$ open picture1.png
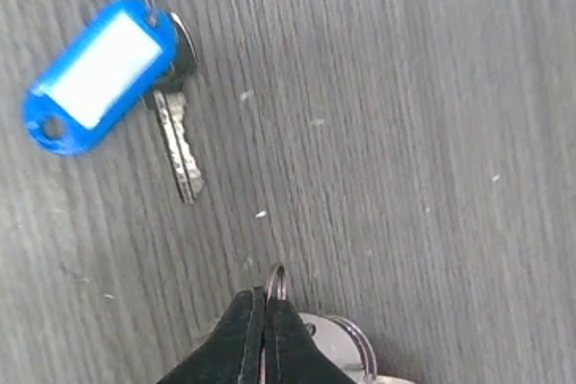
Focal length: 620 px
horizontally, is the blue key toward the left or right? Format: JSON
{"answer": "left"}
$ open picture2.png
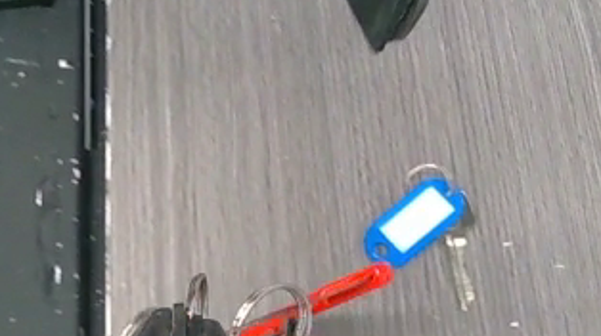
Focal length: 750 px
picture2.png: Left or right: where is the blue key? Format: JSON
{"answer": "right"}
